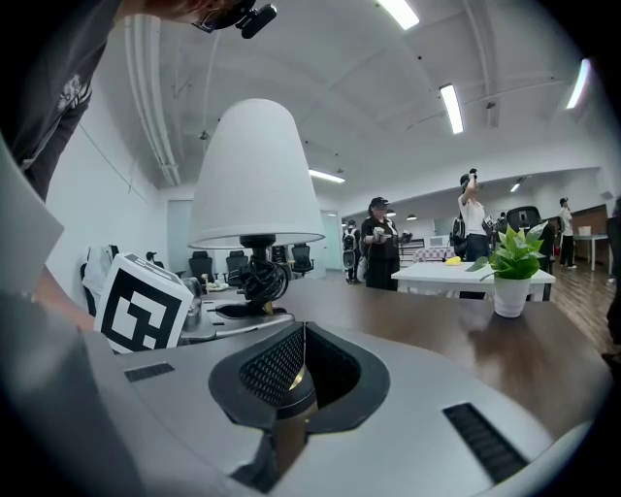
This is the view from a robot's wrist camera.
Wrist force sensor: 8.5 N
Give me the range from the camera to the spot at pixel (202, 191). Give it in centimeters. Format: JSON
Answer:
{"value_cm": 11.4}
For this image, determine the depth of the lamp at pixel (257, 175). Give it in centimeters. Format: JSON
Answer:
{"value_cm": 11.1}
Quick one: depth of the spot at pixel (184, 205)? Give it in centimeters. Format: JSON
Answer:
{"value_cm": 268.9}
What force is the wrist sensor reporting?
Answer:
8.5 N
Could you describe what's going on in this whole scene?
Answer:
A gripper is in the foreground at a dark wooden table, with a white-shaded lamp and a potted plant beyond it and a black-and-white marker cube to the left. Behind it is a large white room with office chairs, a white table and several people standing around. Someone is also leaning in close at the upper left.
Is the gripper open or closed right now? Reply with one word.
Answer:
Open
What distance separates the spot at pixel (375, 119) from the camera? Give it in centimeters. Format: JSON
Answer:
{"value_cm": 245.4}
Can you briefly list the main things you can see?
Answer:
Table lamp, marker cube, potted plant, tables, chairs, people
